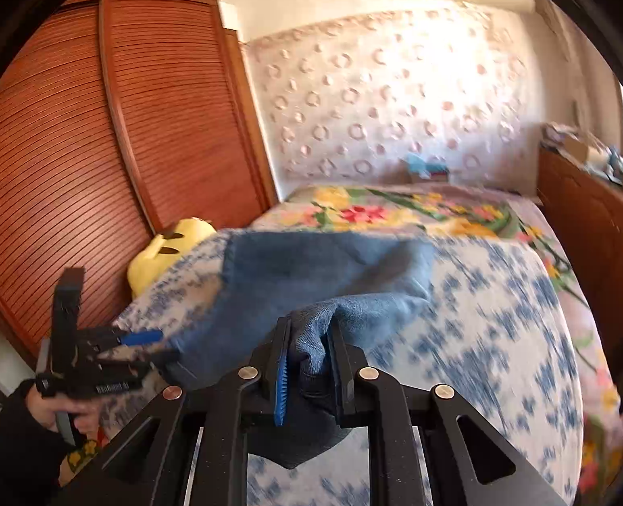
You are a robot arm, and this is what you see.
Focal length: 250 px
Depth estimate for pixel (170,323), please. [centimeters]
32.7
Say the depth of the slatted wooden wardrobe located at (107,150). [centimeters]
59.6
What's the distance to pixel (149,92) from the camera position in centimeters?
66.2
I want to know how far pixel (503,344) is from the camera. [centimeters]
18.3
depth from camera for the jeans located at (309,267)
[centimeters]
30.3
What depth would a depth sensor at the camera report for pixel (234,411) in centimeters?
5.5
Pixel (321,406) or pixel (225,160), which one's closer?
pixel (321,406)
